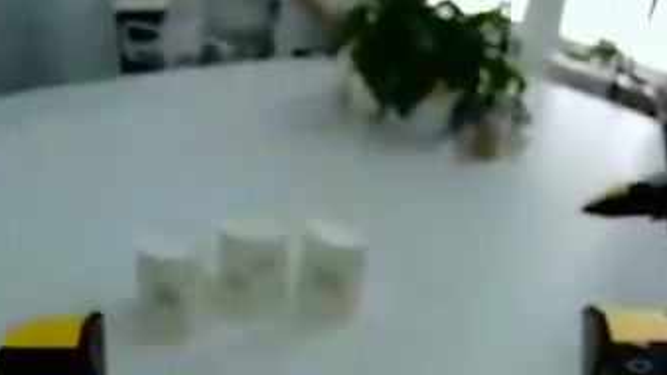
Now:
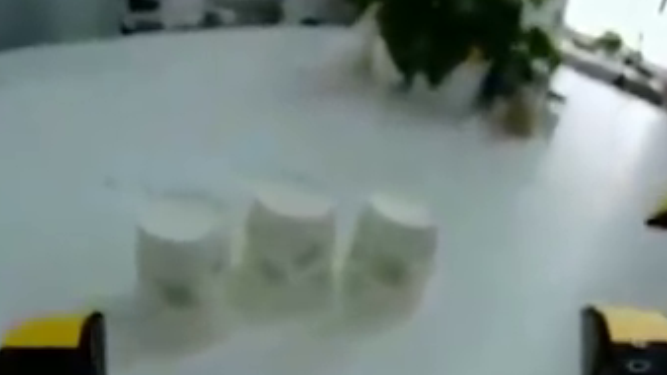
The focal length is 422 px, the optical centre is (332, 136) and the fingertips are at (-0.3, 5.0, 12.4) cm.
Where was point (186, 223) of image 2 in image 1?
[184, 248]
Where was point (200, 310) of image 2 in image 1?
[196, 323]
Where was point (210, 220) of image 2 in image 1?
[206, 247]
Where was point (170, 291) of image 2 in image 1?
[172, 306]
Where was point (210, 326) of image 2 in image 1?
[205, 337]
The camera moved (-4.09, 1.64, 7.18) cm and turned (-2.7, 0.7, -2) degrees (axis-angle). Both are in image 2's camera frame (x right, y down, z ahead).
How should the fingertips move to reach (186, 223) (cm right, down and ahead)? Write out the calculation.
Match in image 1: (184, 248)
Lens distortion: too large to triangulate
Depth by eye ≈ 21.5 cm
Right of the camera ≈ -7.9 cm
Down from the camera ≈ 4.7 cm
Offset = (right, down, depth) - fingertips = (-7.9, 4.7, 21.5) - (-0.3, 5.0, 12.4) = (-7.6, -0.3, 9.1) cm
If I closed now, would that point be between the fingertips? no
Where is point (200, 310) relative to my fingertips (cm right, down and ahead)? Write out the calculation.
Match in image 1: (196, 323)
Lens distortion: too large to triangulate
Depth by eye ≈ 21.7 cm
Right of the camera ≈ -7.5 cm
Down from the camera ≈ 9.9 cm
Offset = (right, down, depth) - fingertips = (-7.5, 9.9, 21.7) - (-0.3, 5.0, 12.4) = (-7.2, 4.9, 9.3) cm
If I closed now, would that point be between the fingertips? no
